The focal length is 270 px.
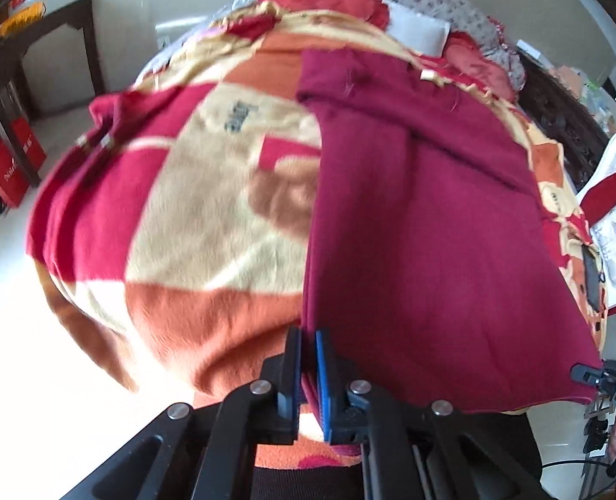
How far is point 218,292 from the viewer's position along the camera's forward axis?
0.158 m

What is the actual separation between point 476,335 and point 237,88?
14.31 inches

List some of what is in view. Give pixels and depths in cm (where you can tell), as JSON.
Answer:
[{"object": "fleece blanket", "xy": [177, 240], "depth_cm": 16.9}, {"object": "dark wooden table", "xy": [91, 43]}, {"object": "maroon garment", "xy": [436, 240], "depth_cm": 22.3}]

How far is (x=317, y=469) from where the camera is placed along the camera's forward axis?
0.483 feet

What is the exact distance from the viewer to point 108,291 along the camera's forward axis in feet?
0.475

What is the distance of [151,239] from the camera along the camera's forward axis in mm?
162

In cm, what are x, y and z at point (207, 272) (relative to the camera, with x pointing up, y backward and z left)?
(-1.5, -16.6, 6.6)

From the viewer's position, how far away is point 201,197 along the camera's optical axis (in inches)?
7.68

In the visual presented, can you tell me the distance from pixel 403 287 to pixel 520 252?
18.6 cm

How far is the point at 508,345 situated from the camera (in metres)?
0.178

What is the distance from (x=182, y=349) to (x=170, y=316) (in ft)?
0.074

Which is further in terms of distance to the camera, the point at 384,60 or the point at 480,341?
the point at 384,60

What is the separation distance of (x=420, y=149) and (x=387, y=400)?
31.2 cm

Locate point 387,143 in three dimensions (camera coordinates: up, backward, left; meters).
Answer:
(0.120, -0.269, -0.088)

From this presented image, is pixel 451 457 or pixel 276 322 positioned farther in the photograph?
pixel 276 322

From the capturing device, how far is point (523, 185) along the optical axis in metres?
0.306

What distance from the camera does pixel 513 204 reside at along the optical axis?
11.40 inches

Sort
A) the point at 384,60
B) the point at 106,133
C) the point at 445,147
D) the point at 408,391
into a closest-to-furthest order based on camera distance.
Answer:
1. the point at 408,391
2. the point at 106,133
3. the point at 445,147
4. the point at 384,60
